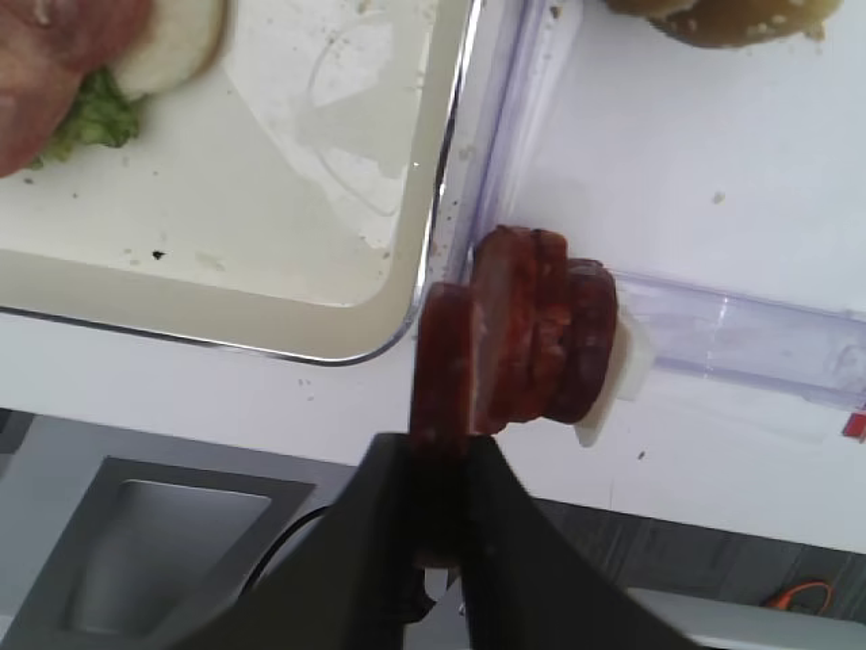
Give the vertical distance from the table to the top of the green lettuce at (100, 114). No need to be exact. 2 centimeters
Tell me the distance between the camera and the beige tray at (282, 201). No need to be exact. 22 centimeters
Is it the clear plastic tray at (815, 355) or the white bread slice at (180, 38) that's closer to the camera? the white bread slice
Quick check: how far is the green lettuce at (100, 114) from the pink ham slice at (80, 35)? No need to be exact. 2 centimeters
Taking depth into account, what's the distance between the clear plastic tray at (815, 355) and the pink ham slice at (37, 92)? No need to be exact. 27 centimeters
